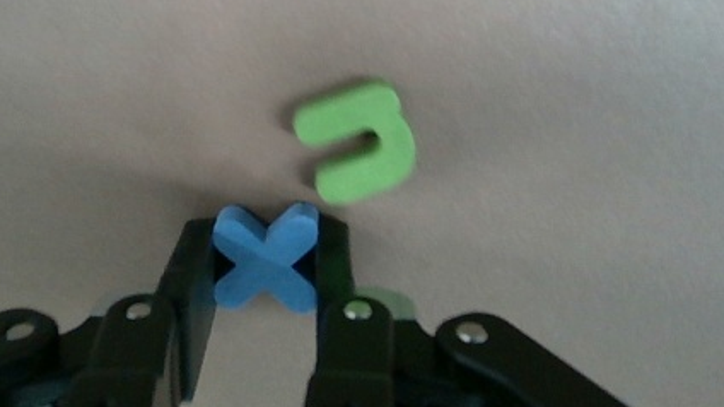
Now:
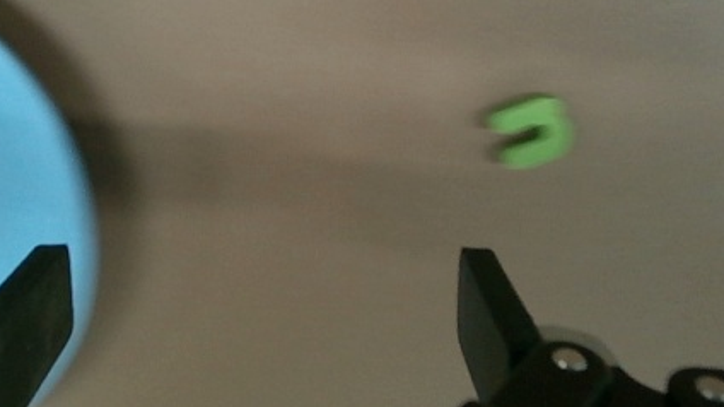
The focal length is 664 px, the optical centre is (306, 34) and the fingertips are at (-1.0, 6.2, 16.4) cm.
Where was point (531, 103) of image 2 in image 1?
[363, 91]
